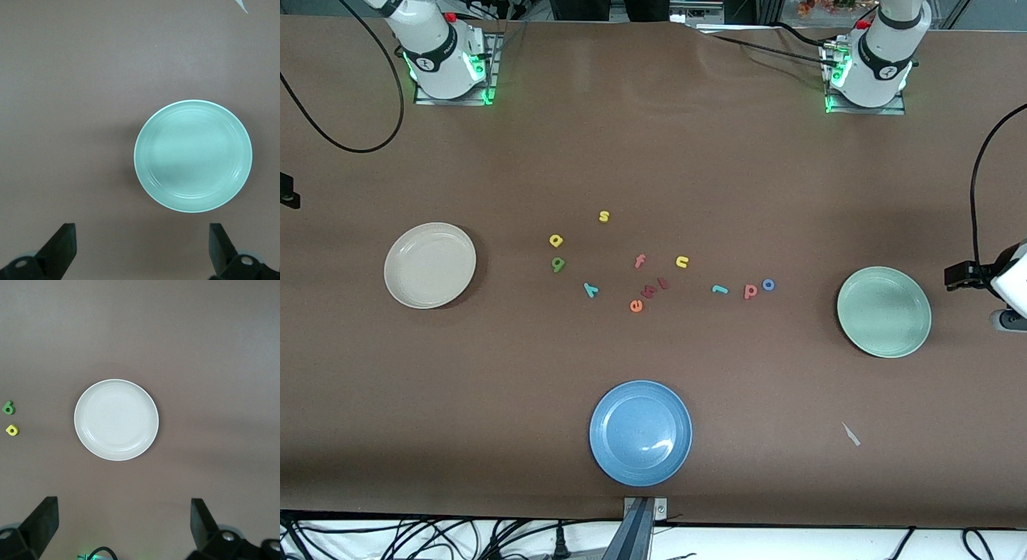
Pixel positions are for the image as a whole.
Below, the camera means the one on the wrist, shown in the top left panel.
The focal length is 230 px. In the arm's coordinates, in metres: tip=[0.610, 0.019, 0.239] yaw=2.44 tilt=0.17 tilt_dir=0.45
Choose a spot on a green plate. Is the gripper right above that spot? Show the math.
Green plate: at (193, 155)
Going straight down, the gripper lands at: (161, 144)
Gap right in the image ~ 0.058 m
Gap up in the image ~ -0.020 m
Image right, in the arm's axes = (cos(yaw), sin(yaw)) = (cos(2.44), sin(2.44)) = (-0.764, 0.645)
Image up, in the arm's axes = (-sin(yaw), cos(yaw)) = (-0.645, -0.764)
Move = gap right * image right + gap up * image up = 0.058 * (-0.764, 0.645) + (-0.020) * (-0.645, -0.764) = (-0.031, 0.053) m
Goal = tip + move = (0.610, 0.019) + (-0.031, 0.053) = (0.579, 0.072) m
Distance to move = sqrt((-0.031)**2 + 0.053**2) = 0.061 m
Lined up (within 0.02 m)? 0.061 >= 0.02, so no
